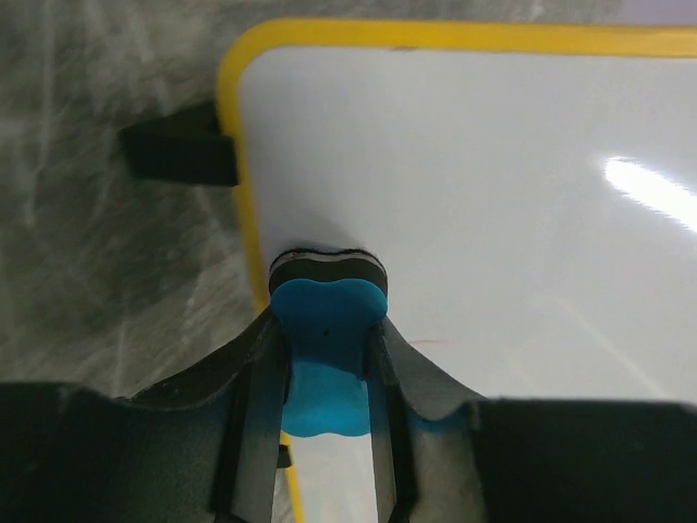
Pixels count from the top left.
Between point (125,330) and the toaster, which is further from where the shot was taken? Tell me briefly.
No toaster in view, so I can't say.

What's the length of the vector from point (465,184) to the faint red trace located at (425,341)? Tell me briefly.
I'd say 2.8 inches.

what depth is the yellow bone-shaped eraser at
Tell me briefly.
I can't see the yellow bone-shaped eraser here.

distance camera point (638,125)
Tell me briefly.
Its depth is about 4.5 inches.

